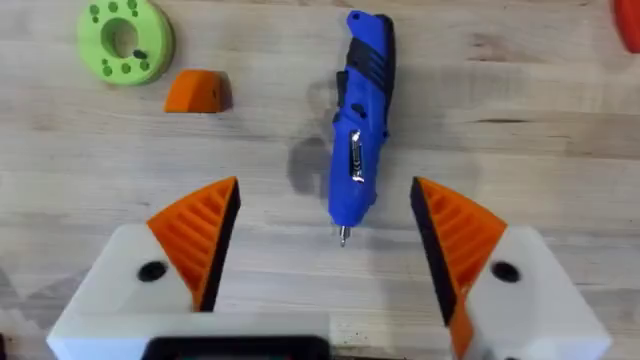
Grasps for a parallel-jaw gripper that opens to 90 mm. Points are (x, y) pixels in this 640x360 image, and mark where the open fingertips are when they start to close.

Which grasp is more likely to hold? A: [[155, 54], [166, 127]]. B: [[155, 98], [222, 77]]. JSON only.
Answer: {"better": "B", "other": "slips"}

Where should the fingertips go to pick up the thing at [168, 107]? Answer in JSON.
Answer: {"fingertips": [[186, 56], [195, 129]]}

